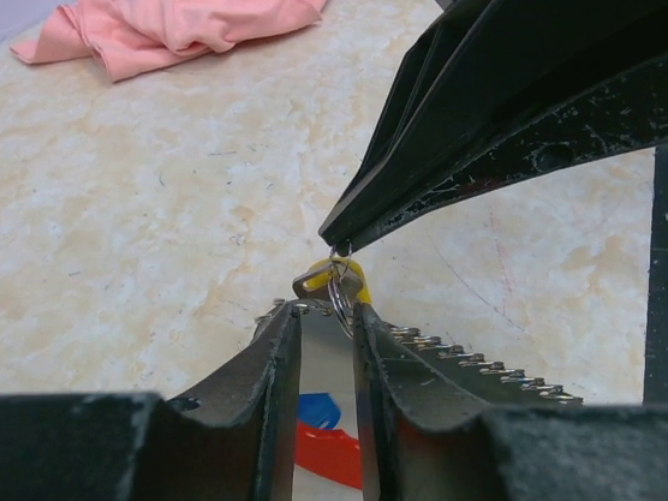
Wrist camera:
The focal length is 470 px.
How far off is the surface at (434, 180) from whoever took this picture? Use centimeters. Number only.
13.7
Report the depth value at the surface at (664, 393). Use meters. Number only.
0.268
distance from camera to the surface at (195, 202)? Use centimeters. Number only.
36.5
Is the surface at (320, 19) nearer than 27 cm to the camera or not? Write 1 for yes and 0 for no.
0
